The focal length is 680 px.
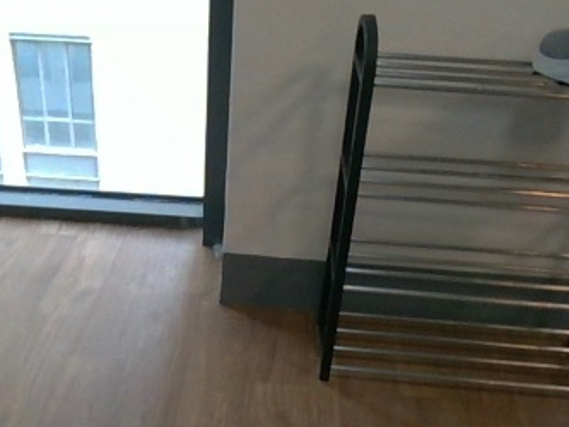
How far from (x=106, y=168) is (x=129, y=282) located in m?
0.474

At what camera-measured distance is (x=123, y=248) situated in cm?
134.9

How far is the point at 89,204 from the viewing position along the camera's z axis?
4.903 ft

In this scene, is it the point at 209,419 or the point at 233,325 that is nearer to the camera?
the point at 209,419

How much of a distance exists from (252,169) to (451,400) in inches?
17.74

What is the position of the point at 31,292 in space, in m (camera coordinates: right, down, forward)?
(-0.455, 0.141, 1.182)

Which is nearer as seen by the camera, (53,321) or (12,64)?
(53,321)

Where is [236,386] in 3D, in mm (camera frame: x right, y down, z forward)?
(-69, 253, 973)

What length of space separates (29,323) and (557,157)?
34.35 inches

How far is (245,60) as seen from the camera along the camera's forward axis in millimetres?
1013

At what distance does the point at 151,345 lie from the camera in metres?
1.053

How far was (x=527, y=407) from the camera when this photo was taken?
3.196ft

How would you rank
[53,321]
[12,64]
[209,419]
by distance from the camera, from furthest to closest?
[12,64] → [53,321] → [209,419]

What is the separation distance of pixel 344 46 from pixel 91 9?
711 millimetres

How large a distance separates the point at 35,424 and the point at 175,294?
1.248 ft

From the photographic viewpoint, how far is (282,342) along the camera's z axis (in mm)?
1080

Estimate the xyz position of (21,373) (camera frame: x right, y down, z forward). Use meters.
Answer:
(-0.396, 0.239, 0.974)

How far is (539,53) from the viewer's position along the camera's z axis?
3.136ft

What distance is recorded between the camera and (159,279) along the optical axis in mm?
1245

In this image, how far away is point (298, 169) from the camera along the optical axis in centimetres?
106.5

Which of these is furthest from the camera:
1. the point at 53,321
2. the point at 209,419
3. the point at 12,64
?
the point at 12,64

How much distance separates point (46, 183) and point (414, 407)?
107.7cm
